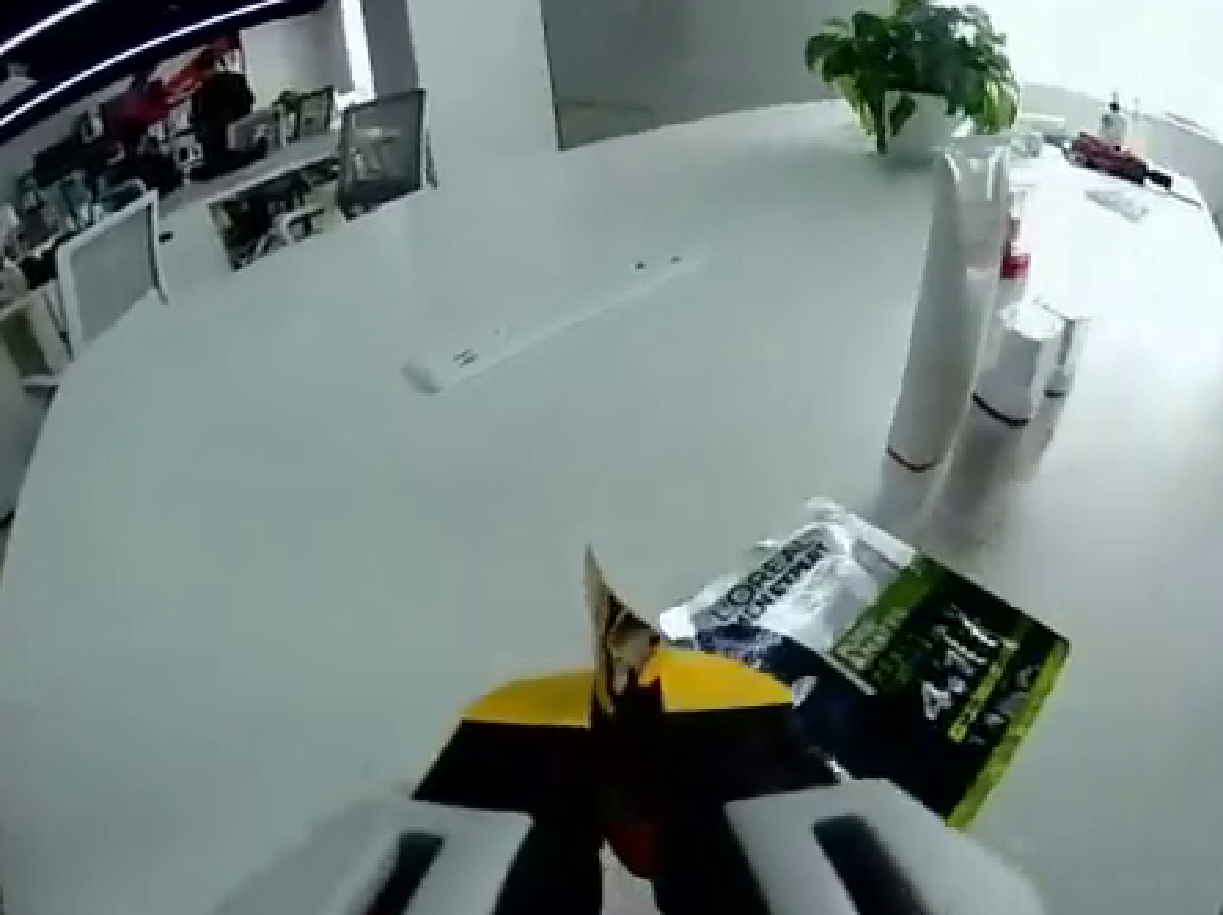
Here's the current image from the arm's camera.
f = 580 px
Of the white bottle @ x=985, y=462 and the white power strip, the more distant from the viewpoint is the white power strip.
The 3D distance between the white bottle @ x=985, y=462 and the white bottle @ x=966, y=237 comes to 0.099m.
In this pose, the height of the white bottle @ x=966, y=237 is 0.172m.
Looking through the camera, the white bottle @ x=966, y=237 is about 0.188m away.
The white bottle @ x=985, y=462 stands 0.115m high.
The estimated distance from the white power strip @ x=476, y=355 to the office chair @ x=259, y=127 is 3.501m.
